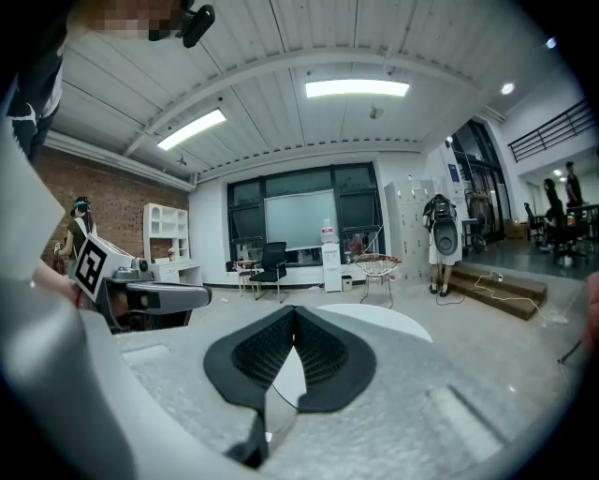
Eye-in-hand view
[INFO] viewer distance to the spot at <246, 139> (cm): 223.4
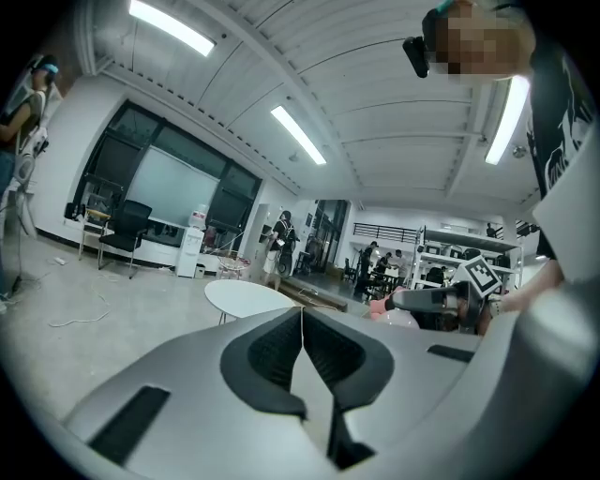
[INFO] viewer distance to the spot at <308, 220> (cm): 497.2
